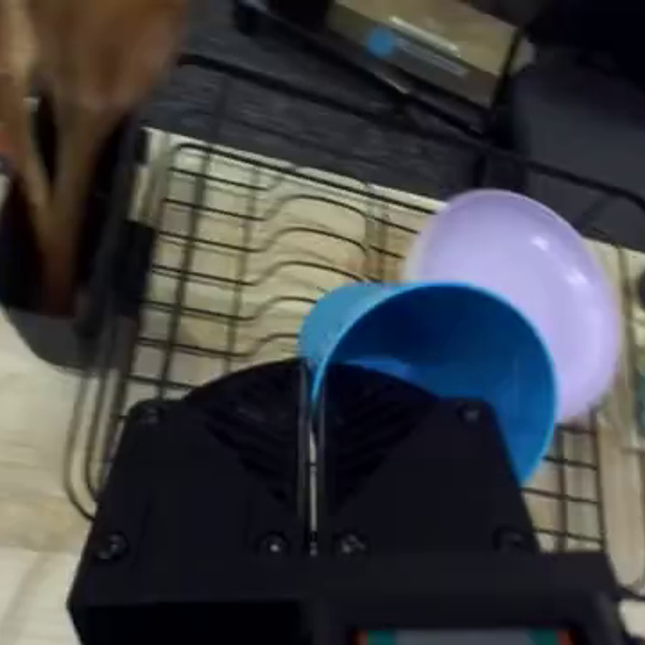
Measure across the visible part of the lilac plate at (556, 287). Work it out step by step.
Actual size: about 18.0 cm
Edges: (441, 208), (616, 372)
Size in the image = sqrt((616 - 441)^2 + (372 - 208)^2) = 240 px
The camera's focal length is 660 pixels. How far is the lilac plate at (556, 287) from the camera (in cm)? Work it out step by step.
Distance = focal length * actual size / size in the image = 660 * 18.0 / 240 = 49.5 cm
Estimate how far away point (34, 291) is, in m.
0.357
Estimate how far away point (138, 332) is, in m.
0.454
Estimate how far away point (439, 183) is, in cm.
145.0
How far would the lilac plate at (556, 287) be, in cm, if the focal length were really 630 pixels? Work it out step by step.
Distance = focal length * actual size / size in the image = 630 * 18.0 / 240 = 47.2 cm
